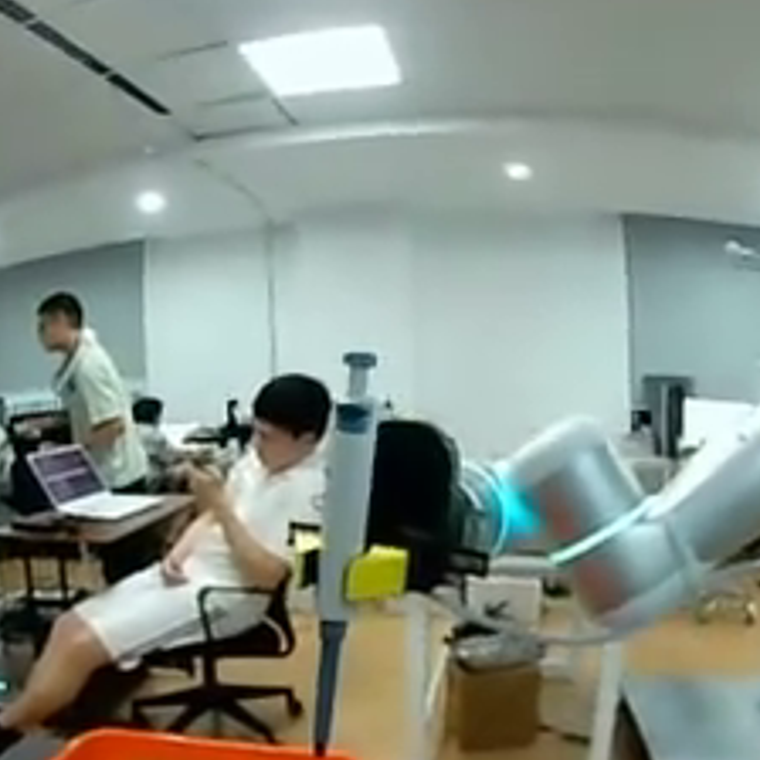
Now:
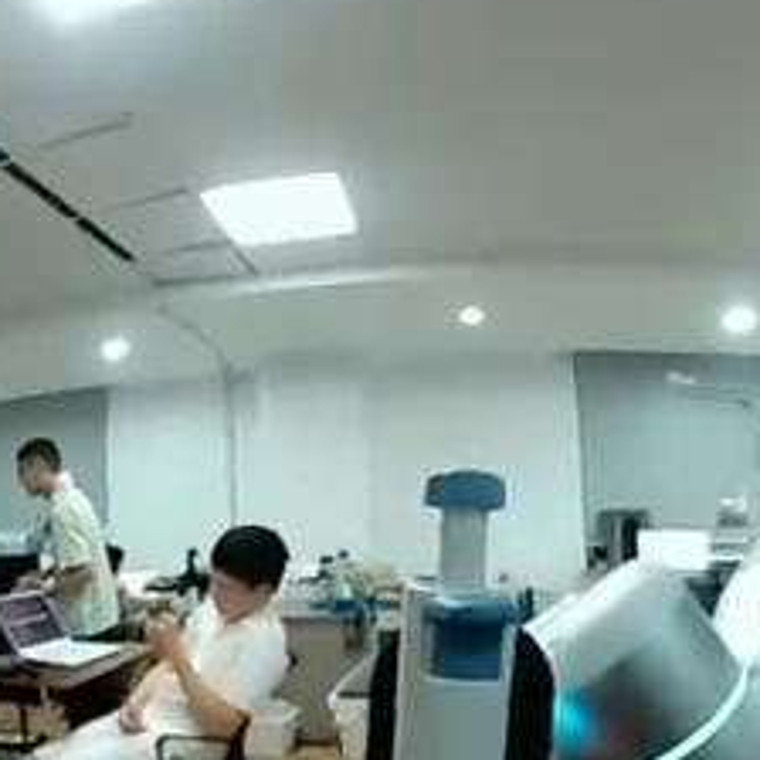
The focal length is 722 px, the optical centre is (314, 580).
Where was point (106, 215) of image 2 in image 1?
[139, 69]
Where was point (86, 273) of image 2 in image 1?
[119, 128]
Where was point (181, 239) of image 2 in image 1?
[218, 91]
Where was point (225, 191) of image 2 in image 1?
[263, 44]
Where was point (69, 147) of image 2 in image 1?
[97, 3]
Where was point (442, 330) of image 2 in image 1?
[489, 185]
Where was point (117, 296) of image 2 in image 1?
[152, 150]
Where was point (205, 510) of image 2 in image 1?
[246, 360]
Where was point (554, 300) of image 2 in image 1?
[605, 160]
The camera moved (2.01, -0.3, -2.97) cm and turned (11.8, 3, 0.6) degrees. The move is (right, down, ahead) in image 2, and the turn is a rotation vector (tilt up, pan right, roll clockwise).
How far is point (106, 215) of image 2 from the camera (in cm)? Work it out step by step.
In image 1: (139, 69)
Lens distortion: too large to triangulate
Depth by eye ~ 281.7 cm
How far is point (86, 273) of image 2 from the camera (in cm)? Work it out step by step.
In image 1: (119, 128)
Lens distortion: too large to triangulate
Depth by eye ~ 344.5 cm
